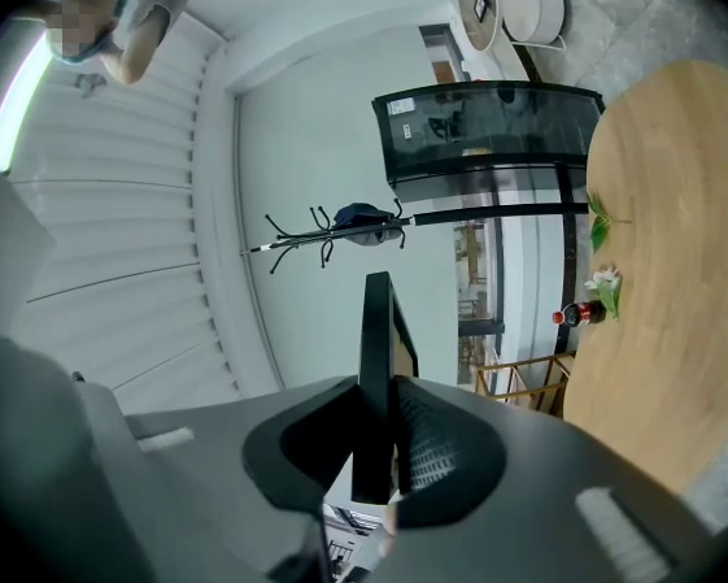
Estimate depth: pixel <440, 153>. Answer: Roughly 22.9in.
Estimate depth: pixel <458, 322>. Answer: Roughly 53.0in.
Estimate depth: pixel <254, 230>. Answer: Roughly 63.6in.
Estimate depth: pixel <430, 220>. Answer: Roughly 28.9in.
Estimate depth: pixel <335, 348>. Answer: Roughly 64.9in.
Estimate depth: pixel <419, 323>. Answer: Roughly 53.5in.
